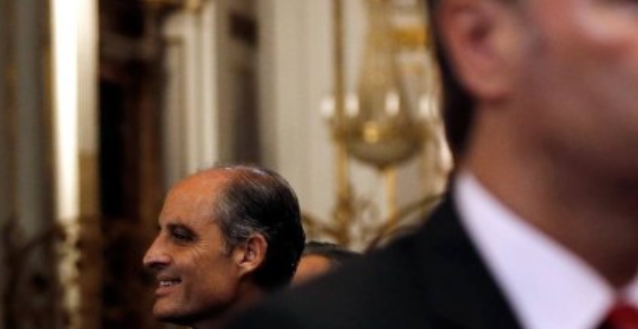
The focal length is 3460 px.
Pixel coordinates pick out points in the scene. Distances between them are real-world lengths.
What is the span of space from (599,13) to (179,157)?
2311cm

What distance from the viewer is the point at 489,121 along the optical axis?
2945 mm

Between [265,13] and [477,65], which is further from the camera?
[265,13]

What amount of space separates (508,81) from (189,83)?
76.2 ft

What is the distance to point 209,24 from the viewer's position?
2599cm

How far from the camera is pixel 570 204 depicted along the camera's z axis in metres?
2.86

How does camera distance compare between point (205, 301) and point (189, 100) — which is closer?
point (205, 301)

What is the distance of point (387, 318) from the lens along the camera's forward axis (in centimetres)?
285

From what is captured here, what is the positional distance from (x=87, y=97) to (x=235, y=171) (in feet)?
42.2

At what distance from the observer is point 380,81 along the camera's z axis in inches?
997

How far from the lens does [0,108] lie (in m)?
17.9

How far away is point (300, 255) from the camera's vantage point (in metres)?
7.93

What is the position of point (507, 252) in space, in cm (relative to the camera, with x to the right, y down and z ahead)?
(16, 7, 287)

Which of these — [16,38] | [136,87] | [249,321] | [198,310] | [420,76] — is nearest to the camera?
[249,321]

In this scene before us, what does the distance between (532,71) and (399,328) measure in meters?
0.24

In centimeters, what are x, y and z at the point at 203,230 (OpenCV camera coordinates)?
(-26, 15, 779)

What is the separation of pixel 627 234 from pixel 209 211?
4.97m

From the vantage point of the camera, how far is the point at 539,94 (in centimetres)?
287

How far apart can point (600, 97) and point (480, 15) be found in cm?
16

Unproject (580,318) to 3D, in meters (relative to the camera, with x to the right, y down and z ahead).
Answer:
(0.21, 0.13, 2.82)

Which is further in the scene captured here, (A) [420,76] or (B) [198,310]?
(A) [420,76]

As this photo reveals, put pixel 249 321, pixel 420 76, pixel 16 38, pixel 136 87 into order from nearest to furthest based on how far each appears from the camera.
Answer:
pixel 249 321 < pixel 16 38 < pixel 136 87 < pixel 420 76

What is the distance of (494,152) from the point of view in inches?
116
